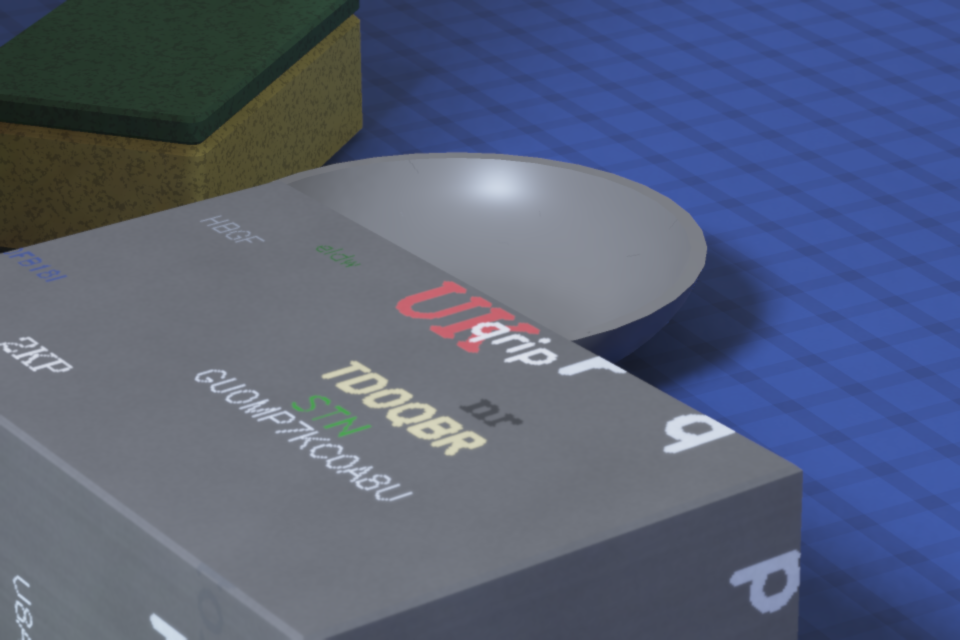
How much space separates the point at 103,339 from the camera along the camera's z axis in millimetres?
483

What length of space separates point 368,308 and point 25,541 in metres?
0.064

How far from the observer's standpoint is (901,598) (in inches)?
21.42

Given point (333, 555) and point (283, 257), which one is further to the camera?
point (283, 257)

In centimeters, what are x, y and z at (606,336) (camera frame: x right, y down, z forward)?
(2.2, 0.3, 58.9)

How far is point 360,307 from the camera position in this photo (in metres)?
0.492

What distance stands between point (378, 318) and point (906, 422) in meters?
0.148

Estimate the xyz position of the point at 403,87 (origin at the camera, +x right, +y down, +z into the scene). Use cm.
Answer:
(-1.7, -5.3, 76.4)

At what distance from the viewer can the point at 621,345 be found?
595mm

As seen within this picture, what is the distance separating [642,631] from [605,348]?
0.522ft

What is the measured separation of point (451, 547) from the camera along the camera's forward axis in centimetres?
42.4

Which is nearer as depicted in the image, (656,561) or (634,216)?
(656,561)

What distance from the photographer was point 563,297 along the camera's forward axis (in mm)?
644

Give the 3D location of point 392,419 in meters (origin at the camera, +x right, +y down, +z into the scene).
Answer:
(-0.012, 0.014, 0.458)

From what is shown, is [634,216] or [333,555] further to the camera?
[634,216]

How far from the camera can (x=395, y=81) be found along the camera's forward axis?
0.768 metres

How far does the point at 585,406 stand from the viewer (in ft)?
1.512

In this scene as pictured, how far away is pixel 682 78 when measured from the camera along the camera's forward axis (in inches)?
30.24

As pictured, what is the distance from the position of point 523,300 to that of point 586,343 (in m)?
0.058

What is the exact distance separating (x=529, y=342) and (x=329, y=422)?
3.8 centimetres

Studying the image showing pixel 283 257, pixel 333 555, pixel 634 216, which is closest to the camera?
pixel 333 555

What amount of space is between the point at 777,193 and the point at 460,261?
0.082 m

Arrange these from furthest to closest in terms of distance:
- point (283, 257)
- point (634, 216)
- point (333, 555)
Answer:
point (634, 216) > point (283, 257) > point (333, 555)
